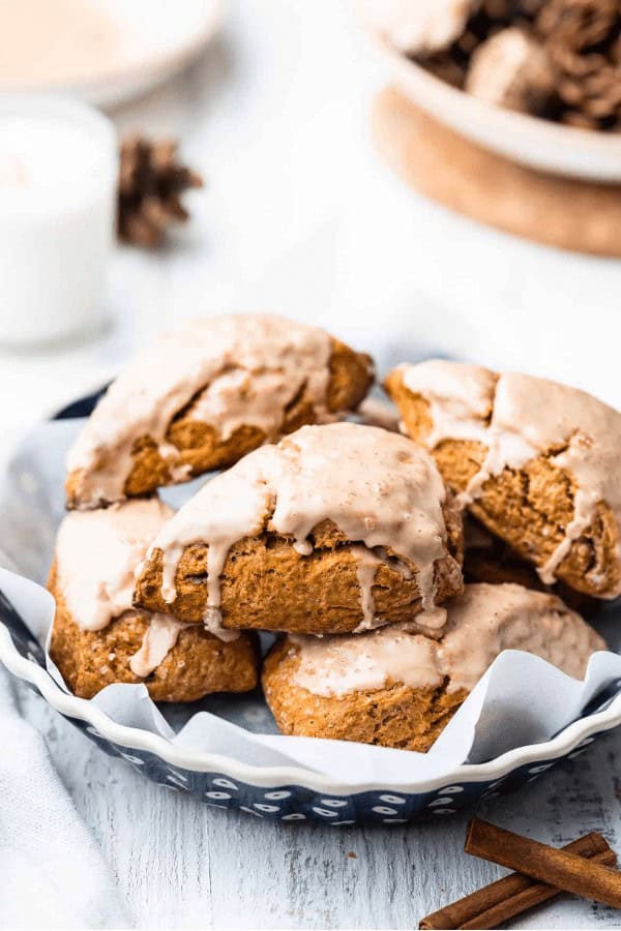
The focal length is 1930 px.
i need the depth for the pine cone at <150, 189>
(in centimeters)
Seen from the camera, the pine cone at <150, 189> lies at a depth of 87.7cm.
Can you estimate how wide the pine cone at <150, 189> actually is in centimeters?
The width of the pine cone at <150, 189> is 4.8cm.
